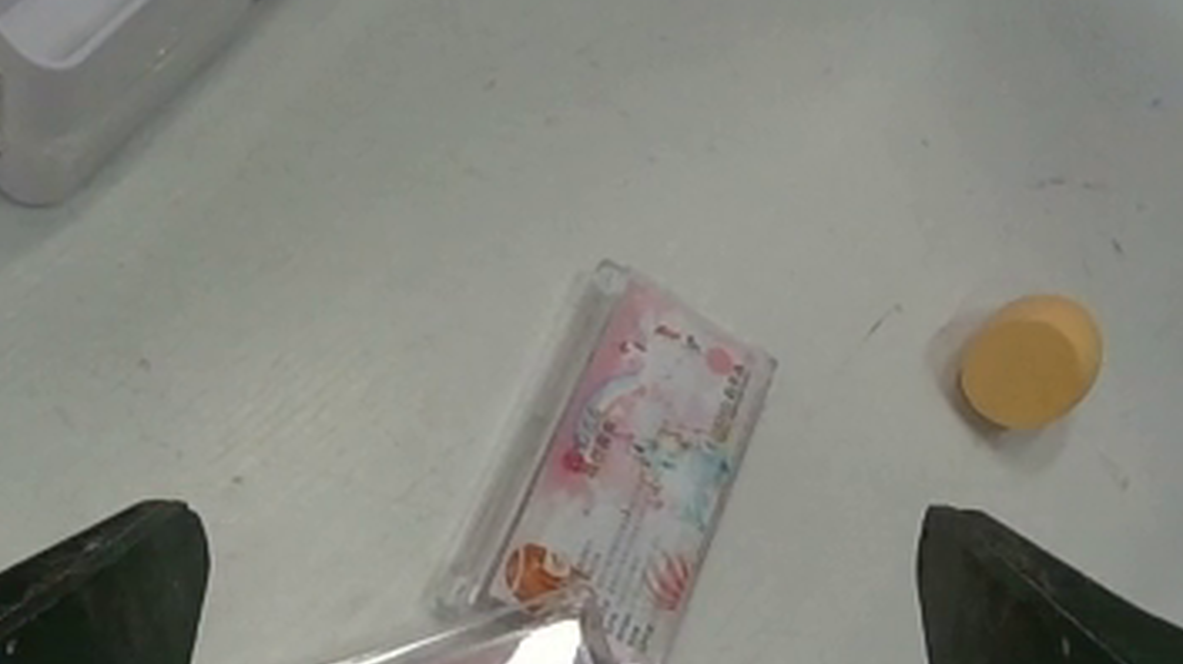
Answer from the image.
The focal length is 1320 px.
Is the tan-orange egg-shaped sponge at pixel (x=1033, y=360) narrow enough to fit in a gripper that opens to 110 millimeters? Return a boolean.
True
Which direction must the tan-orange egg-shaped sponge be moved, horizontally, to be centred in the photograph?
Left.
